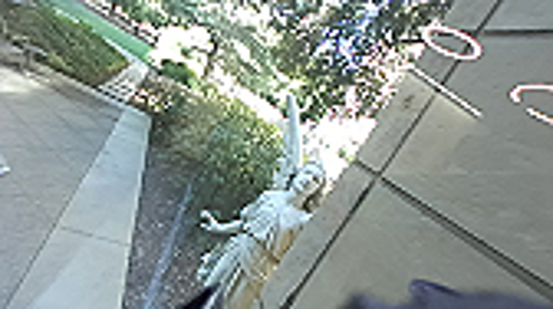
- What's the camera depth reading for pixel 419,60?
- 0.566 metres
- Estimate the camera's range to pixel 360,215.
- 0.531 metres
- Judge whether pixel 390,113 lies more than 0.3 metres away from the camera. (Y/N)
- Y
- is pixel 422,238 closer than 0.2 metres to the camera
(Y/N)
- N
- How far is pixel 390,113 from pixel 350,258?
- 0.278 metres
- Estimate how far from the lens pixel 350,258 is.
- 0.516 metres
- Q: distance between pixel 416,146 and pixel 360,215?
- 0.153 metres
